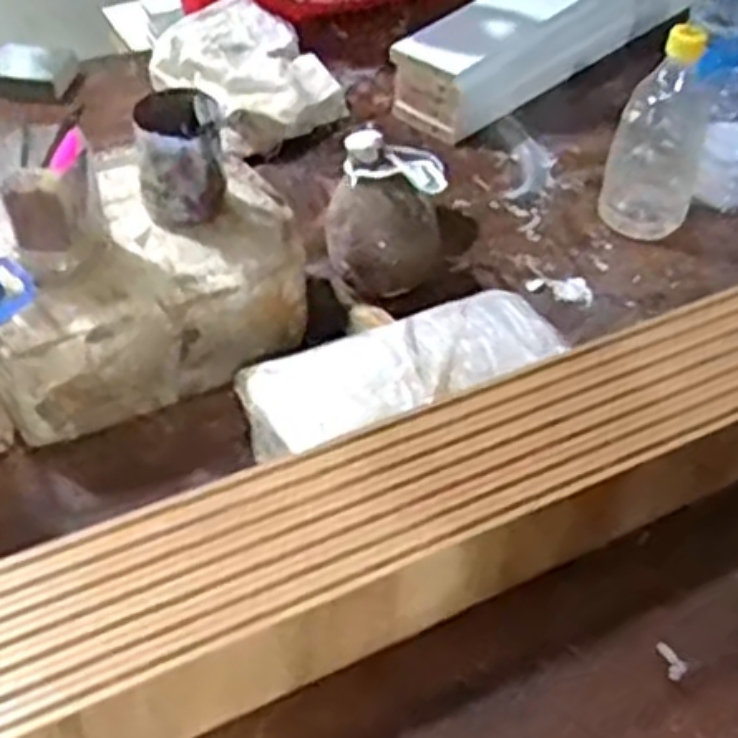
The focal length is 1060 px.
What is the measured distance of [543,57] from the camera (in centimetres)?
112.2

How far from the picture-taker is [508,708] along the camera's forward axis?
1.969ft

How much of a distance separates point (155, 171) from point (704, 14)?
0.526 m

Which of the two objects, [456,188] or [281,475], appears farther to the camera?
[456,188]

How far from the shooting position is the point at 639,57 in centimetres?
110.5

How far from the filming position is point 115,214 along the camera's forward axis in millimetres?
786

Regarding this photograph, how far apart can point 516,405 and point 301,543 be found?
0.165 metres

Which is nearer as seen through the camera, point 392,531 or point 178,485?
point 392,531

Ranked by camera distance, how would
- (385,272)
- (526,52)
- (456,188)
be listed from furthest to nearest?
(526,52), (456,188), (385,272)

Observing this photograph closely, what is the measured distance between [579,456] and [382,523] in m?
0.132

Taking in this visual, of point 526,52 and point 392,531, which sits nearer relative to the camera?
point 392,531

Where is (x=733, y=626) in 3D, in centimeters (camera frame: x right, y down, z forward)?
(22.6, 15.9, 64.7)

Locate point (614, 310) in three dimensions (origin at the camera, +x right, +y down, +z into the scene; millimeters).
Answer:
(200, -47, 853)

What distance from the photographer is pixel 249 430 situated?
2.450 ft

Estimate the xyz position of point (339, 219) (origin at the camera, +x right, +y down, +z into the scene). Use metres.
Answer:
(-0.023, -0.118, 0.836)

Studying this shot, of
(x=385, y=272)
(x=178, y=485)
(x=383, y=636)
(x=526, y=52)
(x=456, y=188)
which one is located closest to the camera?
(x=383, y=636)

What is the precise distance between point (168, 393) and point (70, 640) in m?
0.235

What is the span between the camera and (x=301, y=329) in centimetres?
78.6

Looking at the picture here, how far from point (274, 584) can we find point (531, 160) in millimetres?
574

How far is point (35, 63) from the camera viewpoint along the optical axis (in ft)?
3.477

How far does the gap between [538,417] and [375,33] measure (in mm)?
693

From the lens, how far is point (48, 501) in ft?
2.321

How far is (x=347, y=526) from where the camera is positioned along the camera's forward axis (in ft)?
1.994
